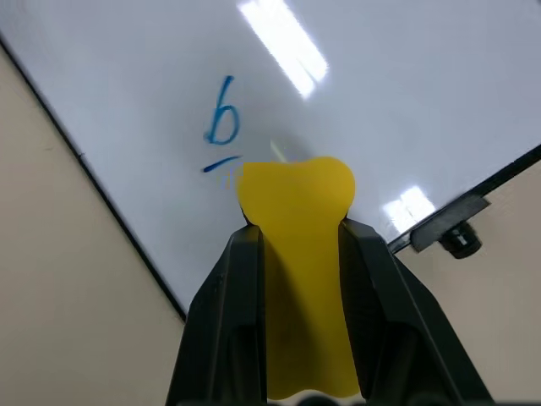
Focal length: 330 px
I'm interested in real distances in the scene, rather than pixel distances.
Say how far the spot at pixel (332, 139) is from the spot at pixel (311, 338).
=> Roughly 9.9 cm in a straight line.
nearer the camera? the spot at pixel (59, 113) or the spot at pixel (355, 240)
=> The spot at pixel (355, 240), by the look of it.
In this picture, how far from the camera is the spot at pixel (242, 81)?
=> Estimated at 16.8 cm.
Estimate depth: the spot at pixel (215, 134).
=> Maybe 17.3 cm.
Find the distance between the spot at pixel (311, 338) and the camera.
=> Around 9.0 cm.
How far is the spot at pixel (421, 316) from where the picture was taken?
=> 6.2 cm or so.
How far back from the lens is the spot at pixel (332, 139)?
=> The depth is 16.0 cm.
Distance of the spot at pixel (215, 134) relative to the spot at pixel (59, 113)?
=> approx 9.4 cm
